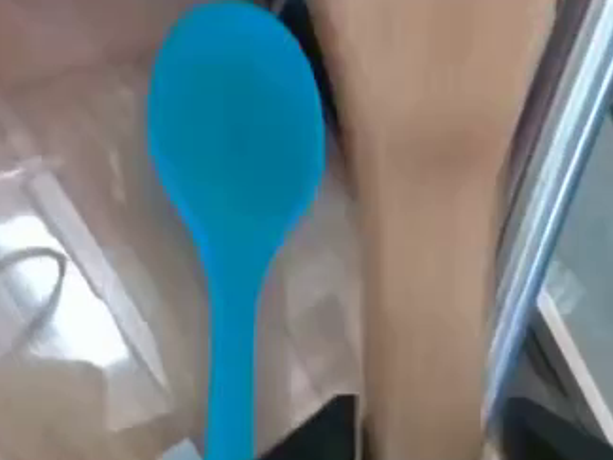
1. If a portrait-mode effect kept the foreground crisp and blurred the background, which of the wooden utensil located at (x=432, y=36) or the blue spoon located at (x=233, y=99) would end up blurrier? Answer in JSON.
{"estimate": "the blue spoon"}
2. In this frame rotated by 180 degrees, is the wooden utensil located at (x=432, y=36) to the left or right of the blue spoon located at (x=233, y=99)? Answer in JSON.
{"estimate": "left"}
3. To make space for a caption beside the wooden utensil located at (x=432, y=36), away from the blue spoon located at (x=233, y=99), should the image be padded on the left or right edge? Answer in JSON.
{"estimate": "right"}
